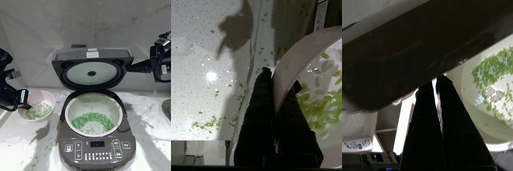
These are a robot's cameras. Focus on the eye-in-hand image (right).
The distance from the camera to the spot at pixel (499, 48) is 390 mm.
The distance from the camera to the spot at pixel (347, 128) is 1374 mm.
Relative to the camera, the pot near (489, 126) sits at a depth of 395 mm.
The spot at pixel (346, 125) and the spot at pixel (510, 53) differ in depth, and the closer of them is the spot at pixel (510, 53).
